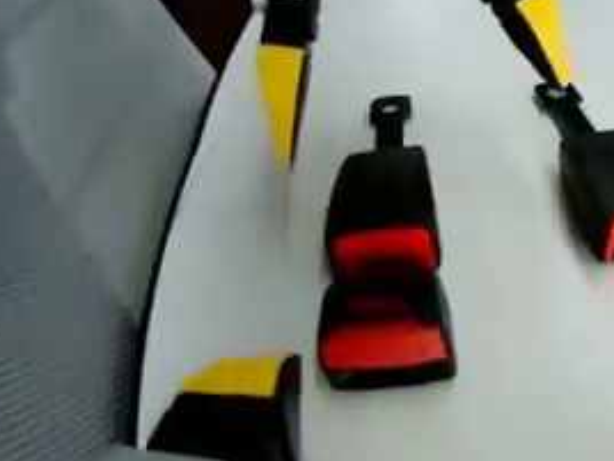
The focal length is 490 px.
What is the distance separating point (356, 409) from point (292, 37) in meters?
0.153

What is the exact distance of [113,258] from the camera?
0.276 m

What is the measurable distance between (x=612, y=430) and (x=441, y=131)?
8.02 inches

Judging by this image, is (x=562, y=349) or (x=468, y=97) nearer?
(x=562, y=349)

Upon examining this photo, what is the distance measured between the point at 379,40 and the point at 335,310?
0.302 m

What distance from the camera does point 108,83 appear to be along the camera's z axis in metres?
0.320

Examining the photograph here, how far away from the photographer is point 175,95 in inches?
15.14

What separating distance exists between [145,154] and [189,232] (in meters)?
0.085

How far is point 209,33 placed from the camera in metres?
1.070

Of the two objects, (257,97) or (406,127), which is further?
(257,97)

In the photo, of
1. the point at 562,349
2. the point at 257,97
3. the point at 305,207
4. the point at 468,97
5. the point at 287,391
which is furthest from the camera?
the point at 257,97

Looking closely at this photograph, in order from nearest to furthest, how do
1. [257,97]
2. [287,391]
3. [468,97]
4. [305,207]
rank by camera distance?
1. [287,391]
2. [305,207]
3. [468,97]
4. [257,97]

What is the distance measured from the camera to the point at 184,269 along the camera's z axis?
0.875 ft

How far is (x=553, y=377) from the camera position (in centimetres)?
16.3

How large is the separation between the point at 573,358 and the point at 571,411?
23mm

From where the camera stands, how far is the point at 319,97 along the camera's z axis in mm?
356

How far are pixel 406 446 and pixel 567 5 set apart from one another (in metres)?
0.419

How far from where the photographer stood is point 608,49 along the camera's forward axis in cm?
30.5

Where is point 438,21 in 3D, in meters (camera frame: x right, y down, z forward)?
(0.115, -0.193, 0.407)

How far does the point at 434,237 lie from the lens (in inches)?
7.92

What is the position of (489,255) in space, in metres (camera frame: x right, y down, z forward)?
(0.083, 0.013, 0.212)

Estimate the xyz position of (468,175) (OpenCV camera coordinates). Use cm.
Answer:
(8.8, -3.0, 25.2)

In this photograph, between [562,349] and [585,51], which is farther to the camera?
[585,51]
